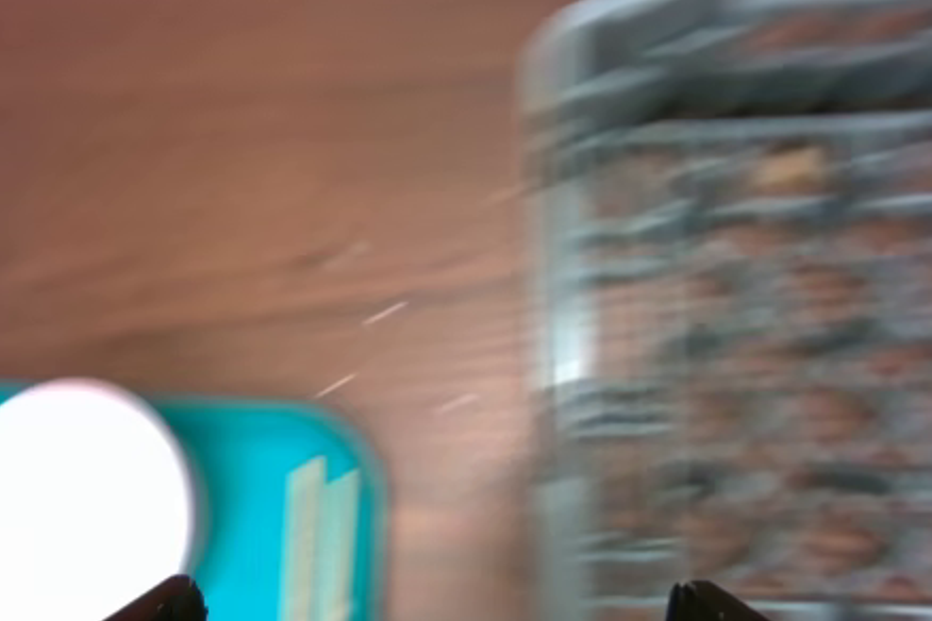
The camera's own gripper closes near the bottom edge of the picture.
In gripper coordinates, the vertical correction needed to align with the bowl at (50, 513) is 0.11 meters down.
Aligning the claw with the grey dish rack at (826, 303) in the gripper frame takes 0.17 meters to the right and 0.03 meters down.
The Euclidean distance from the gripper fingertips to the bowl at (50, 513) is 0.26 meters.
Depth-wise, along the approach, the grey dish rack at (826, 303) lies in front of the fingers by 0.22 meters.
